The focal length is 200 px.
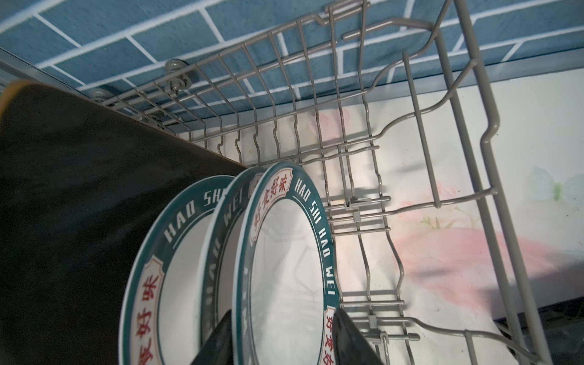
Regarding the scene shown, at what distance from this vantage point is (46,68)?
252mm

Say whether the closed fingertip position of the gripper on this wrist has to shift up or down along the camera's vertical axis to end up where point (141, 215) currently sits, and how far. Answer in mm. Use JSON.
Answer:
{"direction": "up", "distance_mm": 38}

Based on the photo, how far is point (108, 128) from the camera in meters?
0.12

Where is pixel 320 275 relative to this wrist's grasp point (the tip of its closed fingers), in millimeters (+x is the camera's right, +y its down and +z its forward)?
(32, 19, 95)

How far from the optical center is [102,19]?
0.20 meters

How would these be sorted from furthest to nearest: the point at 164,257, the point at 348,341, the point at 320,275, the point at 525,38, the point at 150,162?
the point at 525,38, the point at 320,275, the point at 150,162, the point at 164,257, the point at 348,341

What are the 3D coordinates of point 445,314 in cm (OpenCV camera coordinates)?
(15.9, 11.0, 20.2)

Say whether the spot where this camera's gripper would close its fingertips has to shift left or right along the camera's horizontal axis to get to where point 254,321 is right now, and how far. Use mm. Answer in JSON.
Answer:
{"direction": "left", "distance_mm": 18}

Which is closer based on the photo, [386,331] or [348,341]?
[348,341]

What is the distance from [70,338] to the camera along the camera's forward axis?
0.10 m

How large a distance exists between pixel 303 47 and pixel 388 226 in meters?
0.20

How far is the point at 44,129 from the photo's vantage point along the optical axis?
98 millimetres

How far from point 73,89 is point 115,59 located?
0.350ft

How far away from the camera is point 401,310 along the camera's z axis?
0.21 meters

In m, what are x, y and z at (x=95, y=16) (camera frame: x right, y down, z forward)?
(-0.182, -0.161, 0.196)

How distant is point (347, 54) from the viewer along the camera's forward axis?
0.751ft

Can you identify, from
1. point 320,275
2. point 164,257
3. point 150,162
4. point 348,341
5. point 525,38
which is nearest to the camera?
point 348,341

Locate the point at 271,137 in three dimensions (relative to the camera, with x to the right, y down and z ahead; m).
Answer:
(-0.020, -0.076, 0.289)

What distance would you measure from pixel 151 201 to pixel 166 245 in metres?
0.04

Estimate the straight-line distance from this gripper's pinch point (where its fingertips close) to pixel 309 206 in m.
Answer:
0.10

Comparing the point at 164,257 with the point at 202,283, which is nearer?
the point at 202,283

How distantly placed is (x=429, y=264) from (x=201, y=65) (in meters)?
0.32

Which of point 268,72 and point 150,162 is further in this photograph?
point 268,72

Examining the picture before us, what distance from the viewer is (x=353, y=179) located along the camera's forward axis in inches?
9.67

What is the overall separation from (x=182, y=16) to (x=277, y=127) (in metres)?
0.15

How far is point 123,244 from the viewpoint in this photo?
0.12m

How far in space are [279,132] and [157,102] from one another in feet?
0.59
